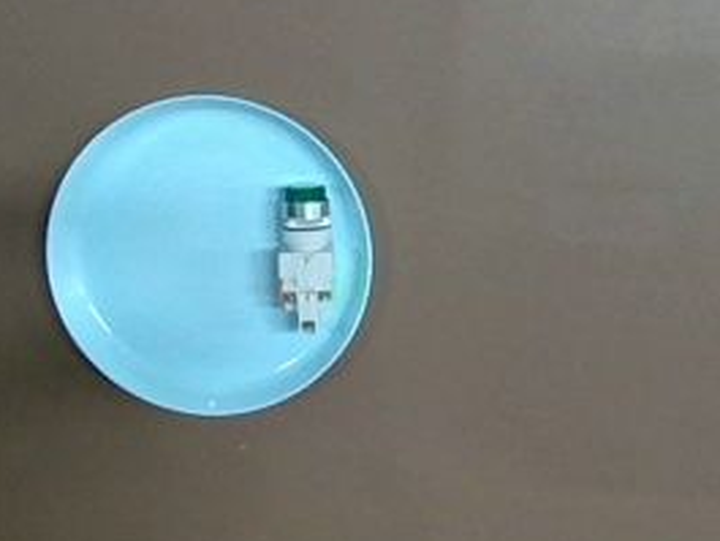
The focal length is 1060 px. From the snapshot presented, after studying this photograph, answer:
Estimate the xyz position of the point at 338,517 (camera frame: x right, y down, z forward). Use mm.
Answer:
(-13, 149, 650)

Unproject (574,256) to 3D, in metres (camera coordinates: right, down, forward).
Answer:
(0.124, -0.008, 0.609)

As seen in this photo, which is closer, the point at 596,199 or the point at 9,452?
the point at 596,199

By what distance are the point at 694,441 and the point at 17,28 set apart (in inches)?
18.17

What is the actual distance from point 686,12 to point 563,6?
68mm

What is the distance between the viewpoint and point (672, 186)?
0.597m

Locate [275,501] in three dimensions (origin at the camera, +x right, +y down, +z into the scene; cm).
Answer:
(-5.1, 13.9, 65.0)

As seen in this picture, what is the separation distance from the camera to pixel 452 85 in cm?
59.0

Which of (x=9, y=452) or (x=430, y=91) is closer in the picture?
(x=430, y=91)

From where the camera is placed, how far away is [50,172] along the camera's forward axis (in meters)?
0.610

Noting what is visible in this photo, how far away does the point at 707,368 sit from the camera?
0.620 metres

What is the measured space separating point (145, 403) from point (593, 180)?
0.969ft

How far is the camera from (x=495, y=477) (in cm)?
64.0

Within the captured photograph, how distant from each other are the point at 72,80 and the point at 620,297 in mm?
340

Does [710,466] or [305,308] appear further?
[710,466]

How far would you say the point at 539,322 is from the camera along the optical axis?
61.8 cm

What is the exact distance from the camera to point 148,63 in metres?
0.594

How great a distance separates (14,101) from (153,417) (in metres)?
0.202

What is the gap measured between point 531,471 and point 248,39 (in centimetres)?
30.4

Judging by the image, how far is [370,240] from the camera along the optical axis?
601mm

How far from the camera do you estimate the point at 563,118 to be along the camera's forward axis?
1.940 feet
